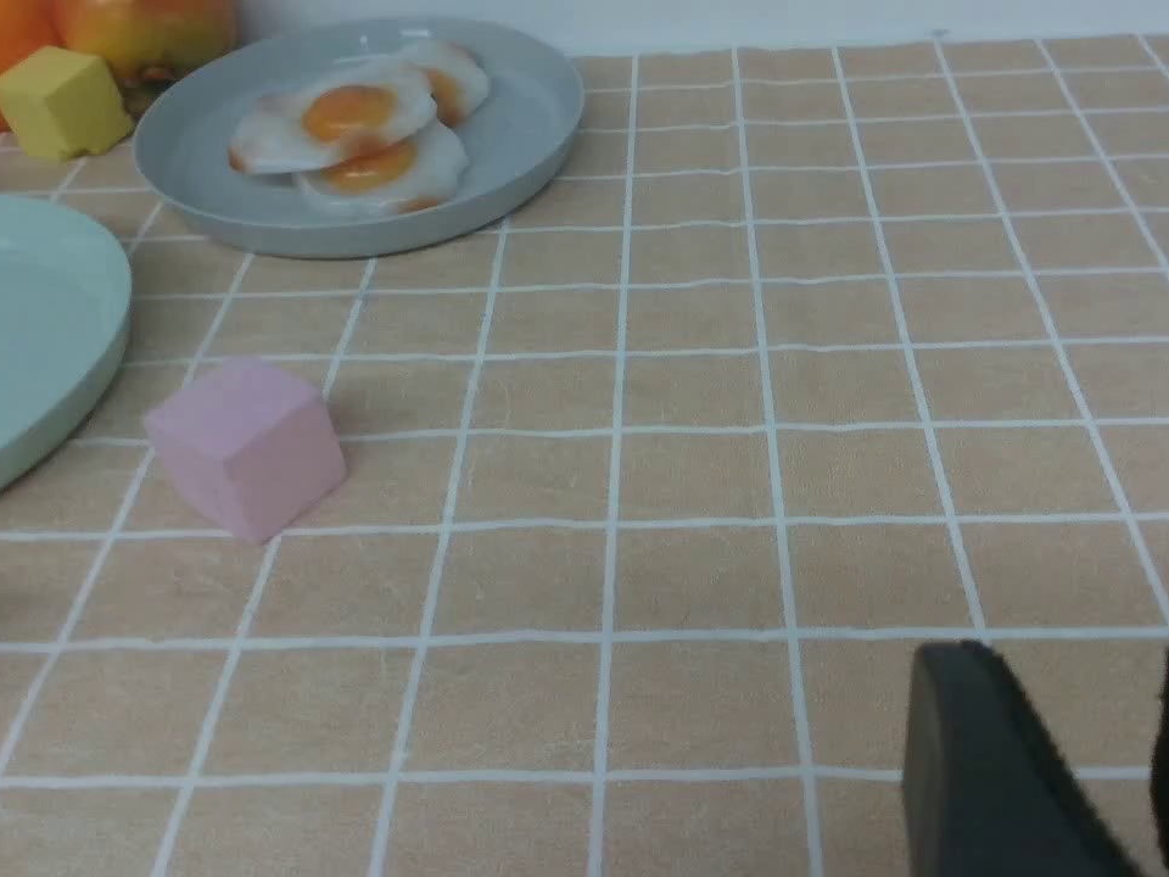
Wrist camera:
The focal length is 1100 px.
Q: Would you mind estimating how wide the yellow block at column 57, row 95 is?
1: 17.0 cm
2: 4.8 cm
3: 2.5 cm
4: 9.0 cm
A: 2
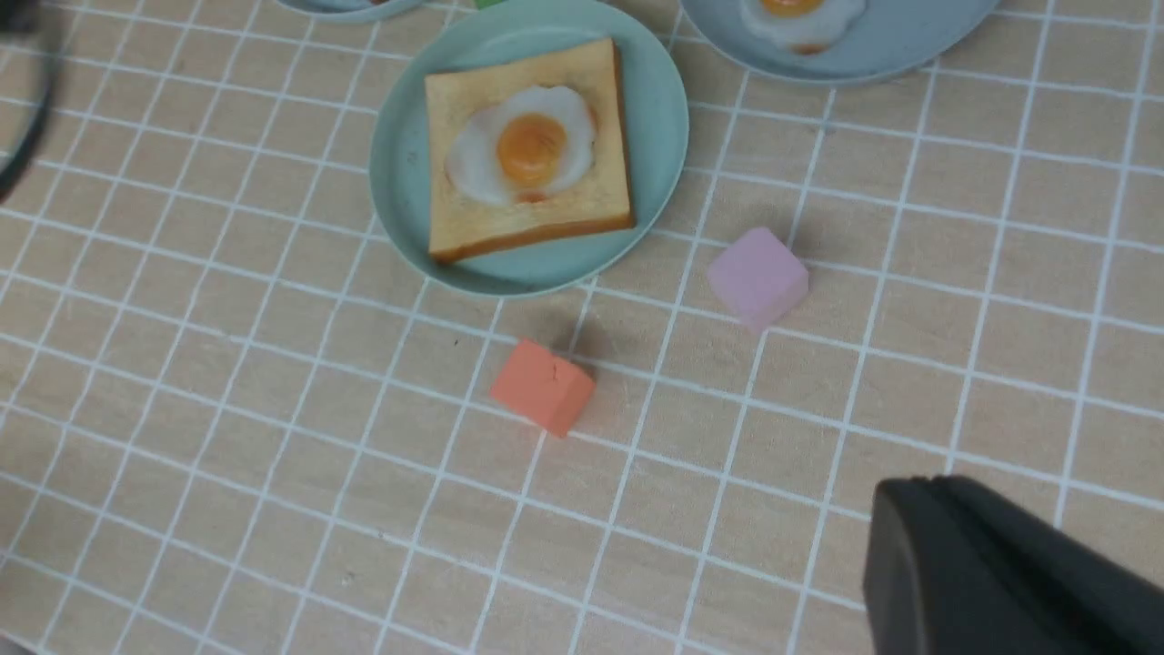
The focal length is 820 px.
Q: Would you mind estimating how wide the pink block at column 757, row 276 is?
1: 1.9 cm
2: 3.9 cm
3: 2.7 cm
A: 2
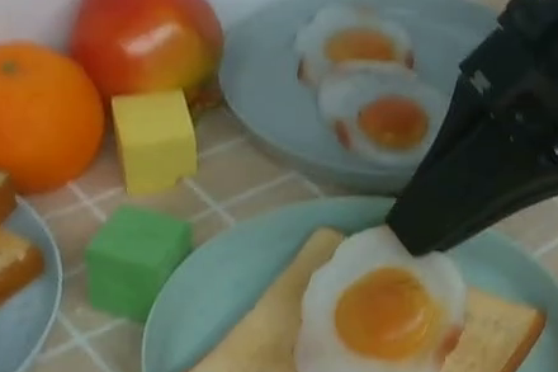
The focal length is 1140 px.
Q: Would you mind estimating how wide the green block at column 138, row 246 is?
1: 3.8 cm
2: 2.3 cm
3: 6.2 cm
4: 10.1 cm
A: 1
